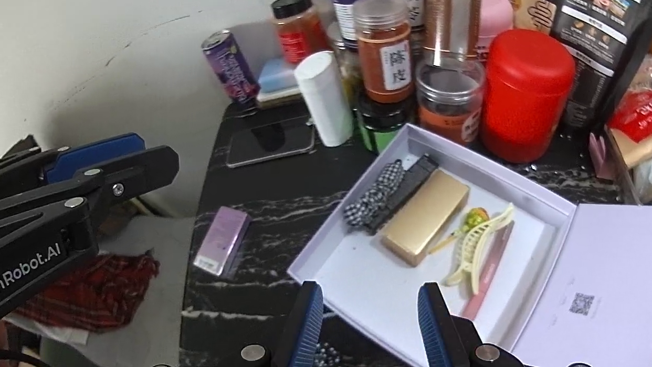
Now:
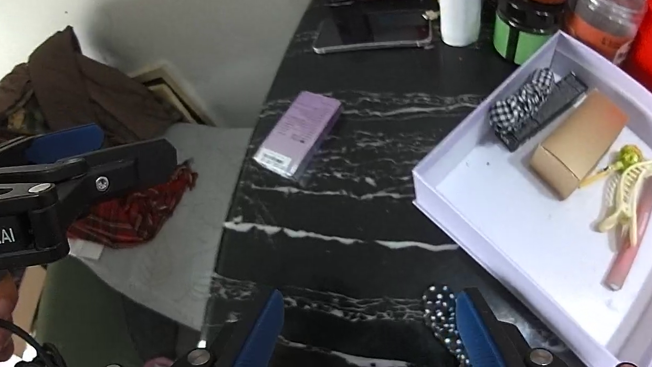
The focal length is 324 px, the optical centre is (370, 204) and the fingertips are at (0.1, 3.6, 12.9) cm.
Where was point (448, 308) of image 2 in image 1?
[327, 358]
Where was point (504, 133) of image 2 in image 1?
[358, 226]
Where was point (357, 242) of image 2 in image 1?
[269, 317]
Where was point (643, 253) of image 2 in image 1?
[491, 299]
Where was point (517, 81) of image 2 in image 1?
[366, 183]
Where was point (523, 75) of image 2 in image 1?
[370, 175]
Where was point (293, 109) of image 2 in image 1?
[215, 222]
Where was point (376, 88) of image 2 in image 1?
[273, 197]
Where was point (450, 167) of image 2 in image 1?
[325, 257]
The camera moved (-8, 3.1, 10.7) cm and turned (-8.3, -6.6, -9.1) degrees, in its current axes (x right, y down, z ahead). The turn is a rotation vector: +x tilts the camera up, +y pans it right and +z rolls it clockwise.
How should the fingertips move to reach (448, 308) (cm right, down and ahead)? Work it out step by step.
Same point in image 1: (327, 358)
Lens distortion: too large to triangulate
Depth by eye ≈ 22.8 cm
Right of the camera ≈ 5.8 cm
Down from the camera ≈ 7.7 cm
From the fingertips = (right, down, depth) - fingertips = (5.8, 7.7, 22.8) - (0.1, 3.6, 12.9) = (5.7, 4.1, 9.9) cm
Between the fingers? no
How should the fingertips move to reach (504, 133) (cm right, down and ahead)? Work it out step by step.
Same point in image 1: (358, 226)
Lens distortion: too large to triangulate
Depth by eye ≈ 23.7 cm
Right of the camera ≈ 10.6 cm
Down from the camera ≈ -5.7 cm
From the fingertips = (right, down, depth) - fingertips = (10.6, -5.7, 23.7) - (0.1, 3.6, 12.9) = (10.5, -9.3, 10.8) cm
Between the fingers? no
